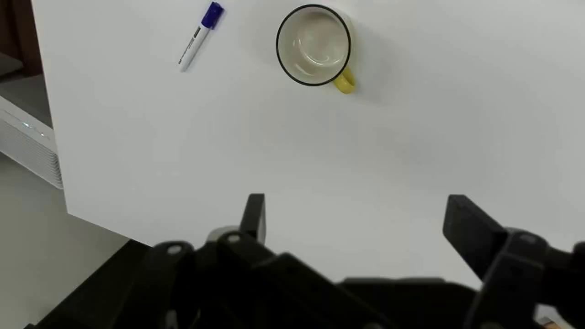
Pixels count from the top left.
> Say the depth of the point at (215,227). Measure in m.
about 0.730 metres
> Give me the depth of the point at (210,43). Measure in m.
about 0.546 metres
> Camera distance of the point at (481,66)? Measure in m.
about 0.455 metres
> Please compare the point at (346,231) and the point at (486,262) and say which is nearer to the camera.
the point at (486,262)
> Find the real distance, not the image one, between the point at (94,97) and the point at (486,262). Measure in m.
about 0.728 metres
